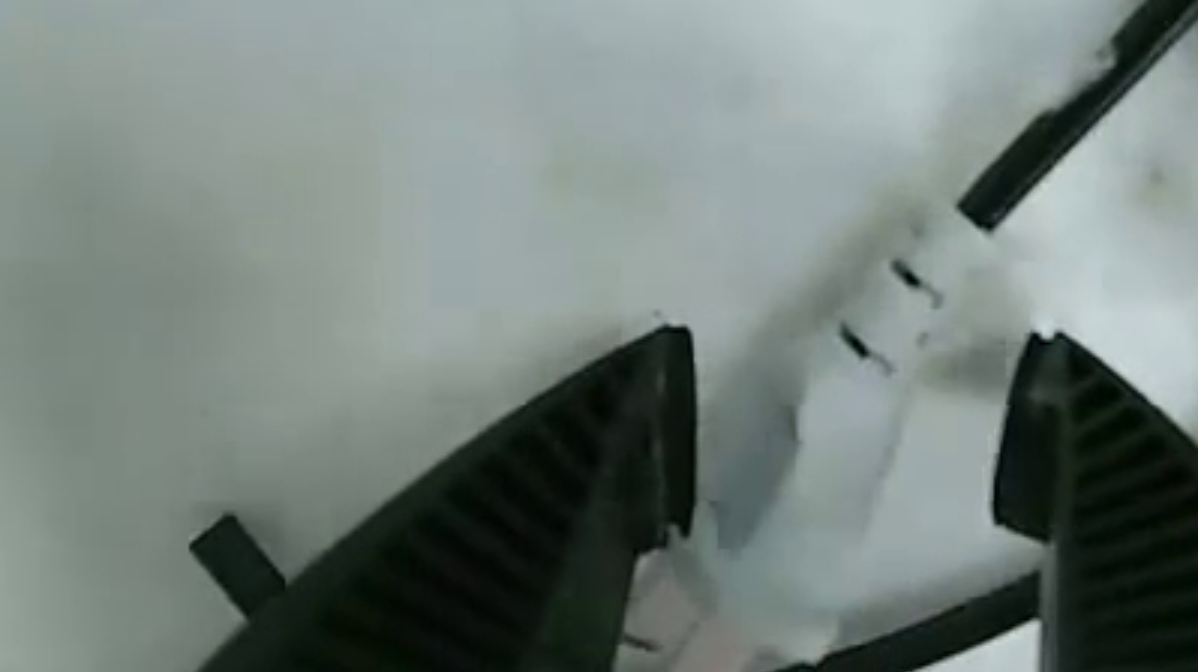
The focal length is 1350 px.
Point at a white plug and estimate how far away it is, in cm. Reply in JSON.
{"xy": [803, 436], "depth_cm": 12.7}
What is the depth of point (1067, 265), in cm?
12.5
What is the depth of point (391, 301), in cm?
13.0
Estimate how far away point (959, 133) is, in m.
0.122
